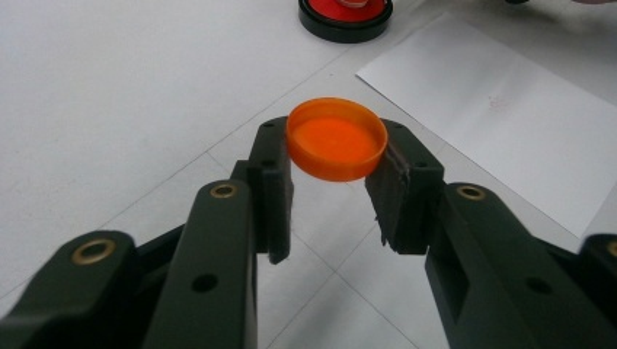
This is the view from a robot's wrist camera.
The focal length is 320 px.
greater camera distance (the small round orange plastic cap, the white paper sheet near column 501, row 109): The white paper sheet
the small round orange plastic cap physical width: 0.032 metres
